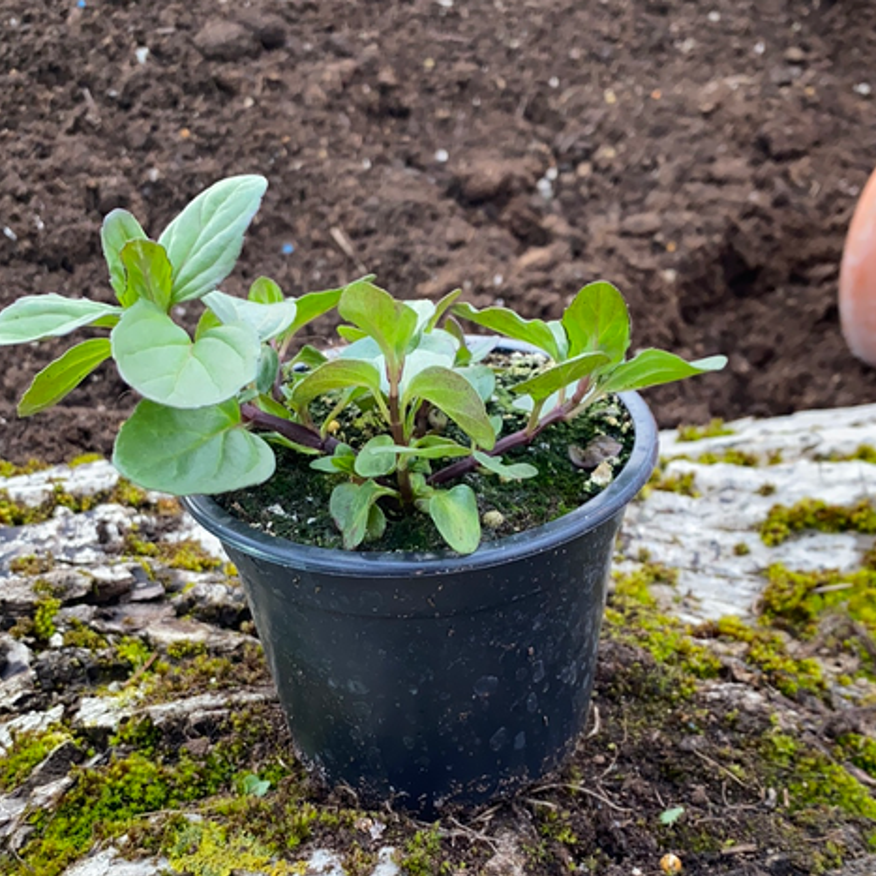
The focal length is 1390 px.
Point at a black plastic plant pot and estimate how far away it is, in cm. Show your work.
Pixel: (438, 646)
Endpoints: (276, 687), (603, 608)
Size in pixels = √((603 - 276)² + (687 - 608)²) = 336 px
Actual size ≈ 8.2 cm
Distance from the camera = focal length · actual size / size in pixels = 1390 · 8.2 / 336 = 33.9 cm
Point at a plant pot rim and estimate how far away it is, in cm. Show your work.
Pixel: (441, 561)
Endpoints: (227, 546), (644, 483)
Size in pixels = √((644 - 227)² + (546 - 483)²) = 422 px
Actual size ≈ 9.6 cm
Distance from the camera = focal length · actual size / size in pixels = 1390 · 9.6 / 422 = 31.6 cm
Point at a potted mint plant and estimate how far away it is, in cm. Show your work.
Pixel: (383, 486)
Endpoints: (107, 222), (586, 694)
Size in pixels = √((586 - 107)² + (694 - 222)²) = 672 px
Actual size ≈ 15.9 cm
Distance from the camera = focal length · actual size / size in pixels = 1390 · 15.9 / 672 = 32.9 cm
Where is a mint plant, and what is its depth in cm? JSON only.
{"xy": [310, 391], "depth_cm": 31.6}
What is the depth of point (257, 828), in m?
0.354
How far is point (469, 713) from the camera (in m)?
0.345
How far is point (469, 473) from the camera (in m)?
0.343
